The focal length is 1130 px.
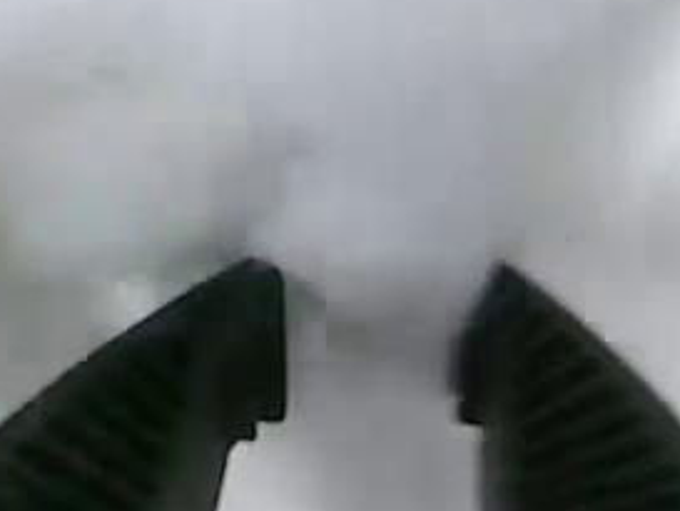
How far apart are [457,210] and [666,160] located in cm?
2.6

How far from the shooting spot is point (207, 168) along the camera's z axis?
13.7 cm

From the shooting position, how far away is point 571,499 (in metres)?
0.099

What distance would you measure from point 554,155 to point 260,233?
0.122 feet

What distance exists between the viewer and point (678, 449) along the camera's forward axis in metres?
0.104

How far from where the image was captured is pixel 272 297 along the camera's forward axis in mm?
135

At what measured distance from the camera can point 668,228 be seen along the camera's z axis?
13.9cm

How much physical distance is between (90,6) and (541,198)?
5.8 cm

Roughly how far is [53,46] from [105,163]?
1.6 cm

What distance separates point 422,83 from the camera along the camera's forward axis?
13.0 cm

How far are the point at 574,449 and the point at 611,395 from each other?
0.39 inches

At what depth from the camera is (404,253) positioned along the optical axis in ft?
0.465

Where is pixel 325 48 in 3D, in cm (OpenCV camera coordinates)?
(-0.2, -2.4, 12.8)

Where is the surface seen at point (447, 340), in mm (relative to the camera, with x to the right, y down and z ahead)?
(14, 11, 148)

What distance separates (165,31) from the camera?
12.8 cm

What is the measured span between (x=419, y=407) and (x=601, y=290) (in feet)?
0.096

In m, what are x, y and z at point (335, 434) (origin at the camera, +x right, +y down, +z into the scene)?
(-0.001, 0.024, 0.156)

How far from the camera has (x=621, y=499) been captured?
0.099 meters
